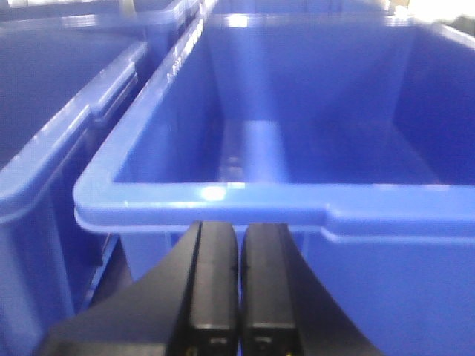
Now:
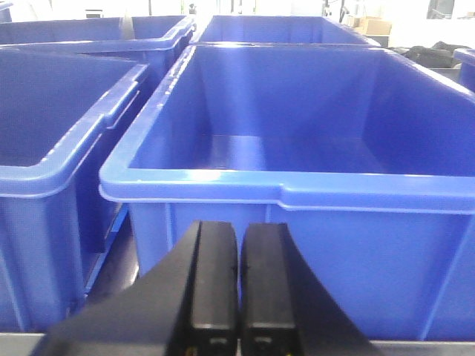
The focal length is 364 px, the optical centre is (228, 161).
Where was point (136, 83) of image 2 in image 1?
[132, 64]
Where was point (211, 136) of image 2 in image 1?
[222, 122]
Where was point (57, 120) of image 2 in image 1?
[49, 108]
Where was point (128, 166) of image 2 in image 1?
[113, 180]
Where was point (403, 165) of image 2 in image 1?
[446, 153]
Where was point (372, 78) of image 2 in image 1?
[406, 52]
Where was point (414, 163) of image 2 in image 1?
[461, 151]
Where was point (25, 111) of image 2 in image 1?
[14, 99]
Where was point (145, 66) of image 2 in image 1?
[144, 43]
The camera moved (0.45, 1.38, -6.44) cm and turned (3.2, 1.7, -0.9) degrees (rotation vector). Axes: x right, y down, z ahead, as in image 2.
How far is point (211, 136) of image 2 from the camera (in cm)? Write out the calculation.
In image 1: (222, 122)
Lens distortion: small
Without the rotation = (222, 122) rotated by (-3.2, -1.7, 0.9) degrees = (212, 142)
Parallax in y = 142 − 136 = 6 px, too small to triangulate
Depth ≈ 68.3 cm
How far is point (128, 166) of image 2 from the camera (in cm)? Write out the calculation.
In image 1: (113, 180)
Lens distortion: small
Without the rotation = (113, 180) rotated by (-3.2, -1.7, 0.9) degrees = (100, 199)
Parallax in y = 199 − 166 = 33 px
Pixels from centre = 199 − 161 = 38 px
Depth = (focal length × move down − pixels from centre × move ahead) ÷ parallax = (364 × 1.38 − 38 × (-6.44)) ÷ 33 = (502.32 − (-244.72)) ÷ 33 = 747.04 ÷ 33 = 22.6 cm
